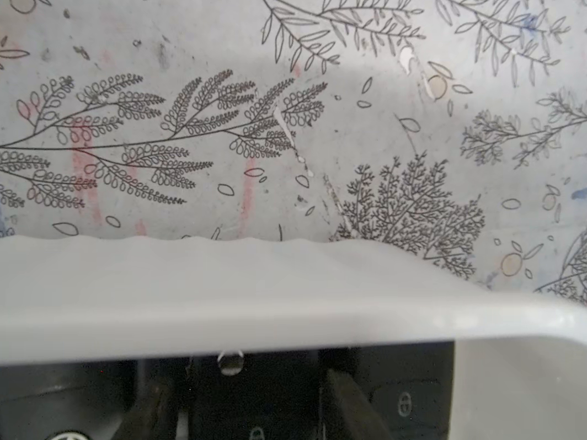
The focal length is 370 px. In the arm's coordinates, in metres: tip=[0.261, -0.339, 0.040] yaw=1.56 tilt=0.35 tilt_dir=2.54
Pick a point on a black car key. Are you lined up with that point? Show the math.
Black car key: pixel (254, 438)
Going straight down, the gripper lands at: (244, 390)
Gap right in the image ≈ 0.001 m
Gap up in the image ≈ -0.006 m
Image right, in the arm's axes = (cos(yaw), sin(yaw)) = (cos(1.56), sin(1.56)) = (0.011, 1.000)
Image up, in the arm's axes = (-sin(yaw), cos(yaw)) = (-1.000, 0.011)
Move = gap right · image right + gap up · image up = 0.001 · (0.011, 1.000) + (-0.006) · (-1.000, 0.011) = (0.006, 0.001) m
Goal = tip + move = (0.261, -0.339) + (0.006, 0.001) = (0.267, -0.338) m
Length of the move = √(0.006² + 0.001²) = 0.006 m
Lined up (within 0.02 m)? 0.006 < 0.02, so yes
